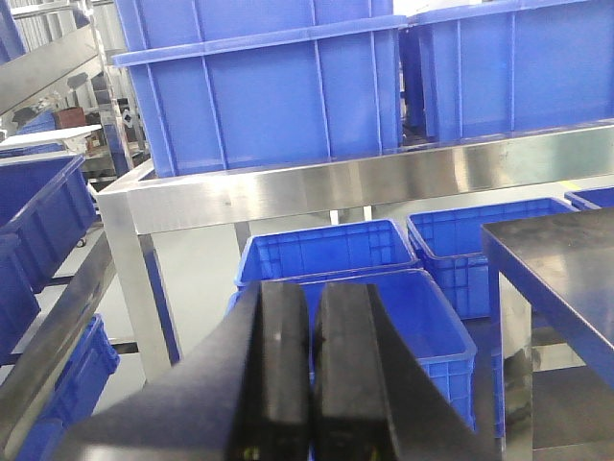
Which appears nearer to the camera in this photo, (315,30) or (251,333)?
(251,333)

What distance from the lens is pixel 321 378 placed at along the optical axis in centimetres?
8.3

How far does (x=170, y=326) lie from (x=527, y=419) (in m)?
0.475

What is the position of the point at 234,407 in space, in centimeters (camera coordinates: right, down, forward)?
(-0.9, 2.7, 6.5)

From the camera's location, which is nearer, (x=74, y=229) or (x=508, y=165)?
(x=508, y=165)

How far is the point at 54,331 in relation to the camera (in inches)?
32.94

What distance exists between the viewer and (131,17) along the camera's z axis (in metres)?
0.551

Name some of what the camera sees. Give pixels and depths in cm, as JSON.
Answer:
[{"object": "dark table", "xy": [566, 259], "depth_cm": 46.6}, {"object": "steel post", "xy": [134, 279], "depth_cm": 59.1}, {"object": "blue crates", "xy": [421, 317], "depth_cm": 104.4}]

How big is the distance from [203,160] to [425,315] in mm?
646

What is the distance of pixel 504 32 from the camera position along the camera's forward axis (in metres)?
0.572

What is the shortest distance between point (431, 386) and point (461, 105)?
0.569 metres

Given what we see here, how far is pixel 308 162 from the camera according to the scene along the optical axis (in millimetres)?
577

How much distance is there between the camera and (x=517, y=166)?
550 millimetres

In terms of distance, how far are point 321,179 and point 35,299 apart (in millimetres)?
689

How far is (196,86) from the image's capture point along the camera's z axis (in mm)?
578

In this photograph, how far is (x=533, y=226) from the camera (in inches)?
21.67

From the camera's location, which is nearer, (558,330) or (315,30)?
(558,330)

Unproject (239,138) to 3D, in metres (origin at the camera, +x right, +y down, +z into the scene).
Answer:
(-0.073, -0.089, 0.599)
